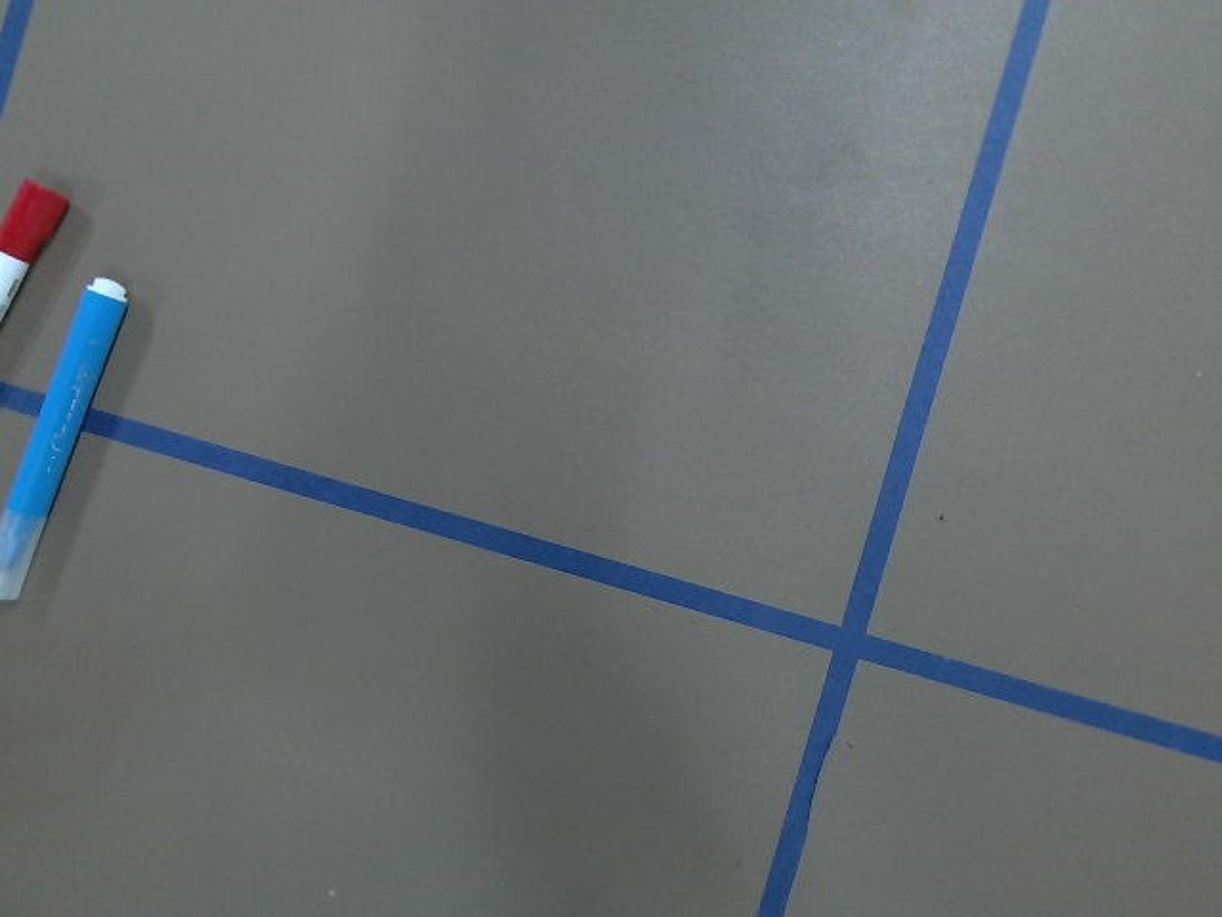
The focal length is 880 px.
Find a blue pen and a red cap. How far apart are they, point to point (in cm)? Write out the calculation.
Blue pen: pixel (104, 304), depth ≈ 34.7 cm
Red cap: pixel (31, 220), depth ≈ 35.0 cm
Difference across the image ≈ 4.6 cm
Depth difference = 35.0 - 34.7 = 0.3 cm
Straight-line distance = √(difference across the image² + depth difference²) = √(4.6² + 0.3²) = 4.6 cm
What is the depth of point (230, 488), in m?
0.355
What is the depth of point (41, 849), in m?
0.354
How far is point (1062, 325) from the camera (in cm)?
34.5
